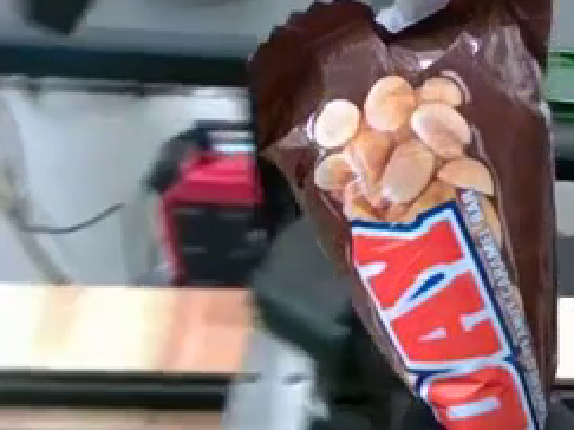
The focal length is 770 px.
Query: Which of the two, the point at <88, 194> or the point at <199, 279>, is further from the camera? Reply in plain English.
Result: Of the point at <88, 194> and the point at <199, 279>, the one farther from the camera is the point at <88, 194>.
Query: More than 30 cm between the camera and the point at <213, 67>?
Result: Yes
Query: Work out how far the point at <480, 270> is from the point at <532, 362>. Reply in plain English.
Result: The real-world distance between the point at <480, 270> and the point at <532, 362> is approximately 1.3 cm.
Query: Please identify which of the point at <102, 225> and the point at <532, 362> is nearest the camera. Reply in plain English.
Result: Depth-wise, of the point at <102, 225> and the point at <532, 362>, the nearer is the point at <532, 362>.
